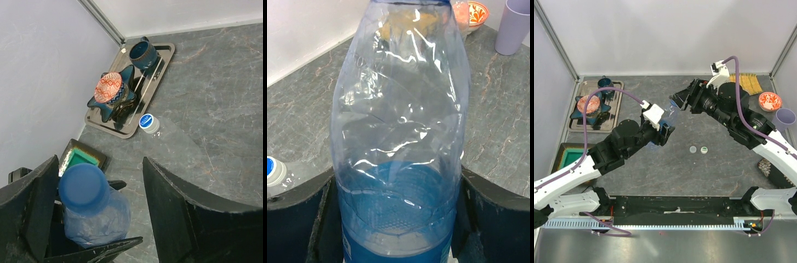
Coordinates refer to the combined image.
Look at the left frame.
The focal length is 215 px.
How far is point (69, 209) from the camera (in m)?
0.13
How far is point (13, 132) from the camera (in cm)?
72.0
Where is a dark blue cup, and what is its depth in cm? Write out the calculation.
Pixel: (142, 53)
Edge pixels: (133, 45), (153, 65)
Size in the image = sqrt((153 - 133)**2 + (65 - 45)**2) = 28 px
Physical size ~ 9.4 cm
Depth = focal length * physical size / size in the image = 215 * 9.4 / 28 = 72.2 cm
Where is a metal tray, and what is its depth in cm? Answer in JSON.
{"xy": [162, 57], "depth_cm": 70.0}
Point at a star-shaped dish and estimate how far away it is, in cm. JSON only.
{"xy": [128, 97], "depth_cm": 68.9}
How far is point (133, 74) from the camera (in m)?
0.72
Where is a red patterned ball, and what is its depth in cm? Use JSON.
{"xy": [109, 88], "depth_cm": 72.6}
